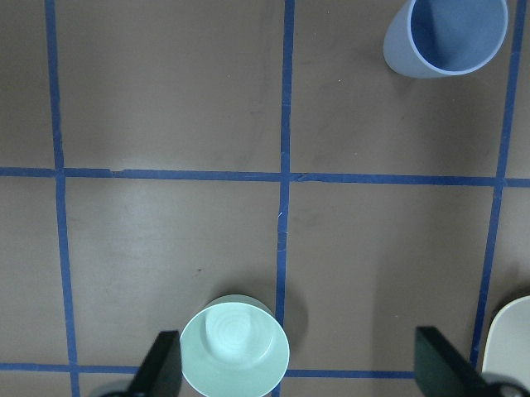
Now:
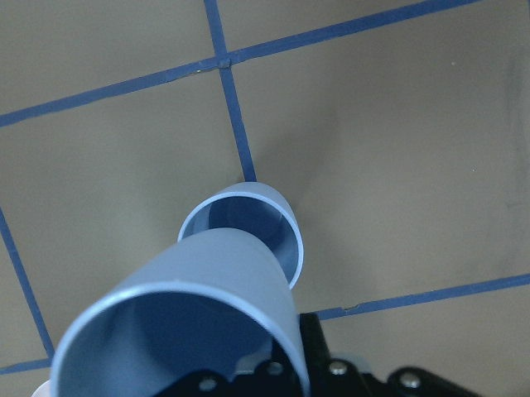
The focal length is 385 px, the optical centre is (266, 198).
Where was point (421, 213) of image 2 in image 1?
[184, 102]
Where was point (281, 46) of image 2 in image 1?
out of view
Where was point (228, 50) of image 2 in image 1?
out of view
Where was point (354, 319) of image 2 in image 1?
[118, 182]
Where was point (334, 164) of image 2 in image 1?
[122, 43]
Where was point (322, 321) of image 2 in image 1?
[92, 178]
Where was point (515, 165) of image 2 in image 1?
[260, 80]
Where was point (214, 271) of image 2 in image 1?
out of view
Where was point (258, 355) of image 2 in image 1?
out of view
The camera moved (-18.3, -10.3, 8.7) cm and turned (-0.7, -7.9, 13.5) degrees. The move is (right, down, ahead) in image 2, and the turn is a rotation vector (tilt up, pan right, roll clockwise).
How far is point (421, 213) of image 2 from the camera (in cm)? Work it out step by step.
Match in image 1: (184, 102)
Lens distortion: small
Corrected for the turn = (184, 102) rotated by (0.7, 7.9, -13.5) degrees = (218, 115)
Disparity in x = 218 - 421 = -203 px
Pixels from centre = 218 - 266 = -48 px
Depth = (focal length * move right - pixels from centre * move ahead) / disparity = (385 * (-18.3) - (-48) * 8.7) / (-203) = (-7045.5 - (-417.6)) / (-203) = -6627.9 / (-203) = 32.6 cm
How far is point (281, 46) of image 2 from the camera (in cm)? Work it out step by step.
Match in image 1: out of view, so can't triangulate
Depth ~ 30.9 cm
